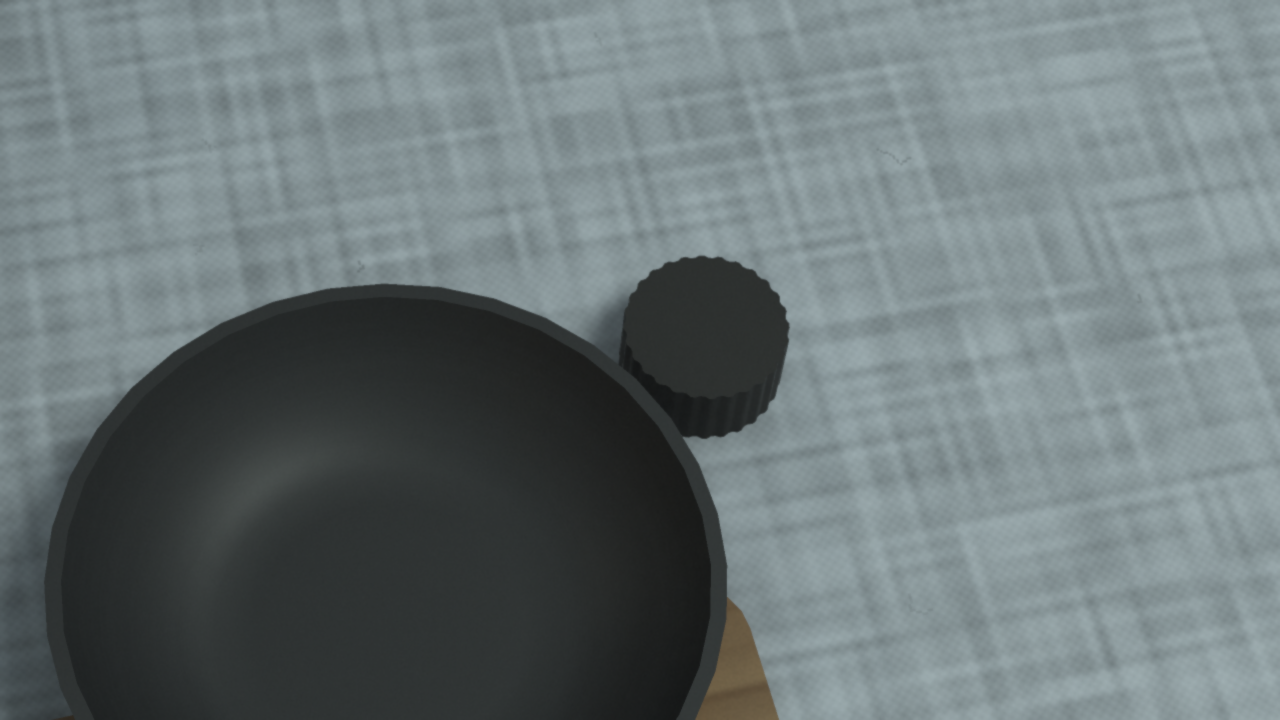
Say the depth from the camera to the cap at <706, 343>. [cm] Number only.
57.6
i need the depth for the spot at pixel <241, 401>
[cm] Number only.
56.0
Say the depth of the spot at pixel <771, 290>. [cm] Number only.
58.3
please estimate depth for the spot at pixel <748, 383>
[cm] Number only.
57.2
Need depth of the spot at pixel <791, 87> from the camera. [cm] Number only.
62.9
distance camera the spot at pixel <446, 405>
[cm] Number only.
56.9
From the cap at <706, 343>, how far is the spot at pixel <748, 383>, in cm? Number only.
1.2
